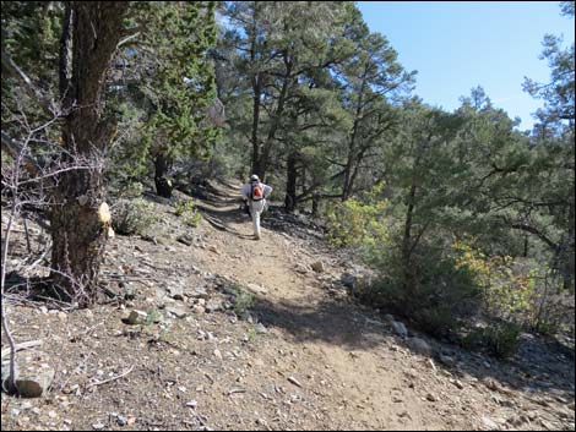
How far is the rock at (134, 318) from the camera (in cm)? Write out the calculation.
Opposite edges: (122, 319), (146, 319)
Physical size ≈ 25.8 cm
Size in pixels = 146 - 122 = 24 px
Focal length ≈ 400 px
Depth = focal length · physical size / size in pixels = 400 · 25.8 / 24 = 430.0 cm
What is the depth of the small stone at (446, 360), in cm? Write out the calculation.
Opposite edges: (438, 357), (455, 362)
Physical size ≈ 26.3 cm
Size in pixels = √((455 - 438)² + (362 - 357)²) = 18 px
Depth = focal length · physical size / size in pixels = 400 · 26.3 / 18 = 584.4 cm
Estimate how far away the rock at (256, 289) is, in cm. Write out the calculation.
Opposite edges: (246, 285), (267, 293)
Physical size ≈ 39.4 cm
Size in pixels = √((267 - 246)² + (293 - 285)²) = 22 px
Depth = focal length · physical size / size in pixels = 400 · 39.4 / 22 = 716.4 cm
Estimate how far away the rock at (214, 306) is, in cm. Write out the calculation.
Opposite edges: (205, 306), (224, 306)
Physical size ≈ 25.2 cm
Size in pixels = 224 - 205 = 19 px
Depth = focal length · physical size / size in pixels = 400 · 25.2 / 19 = 530.5 cm
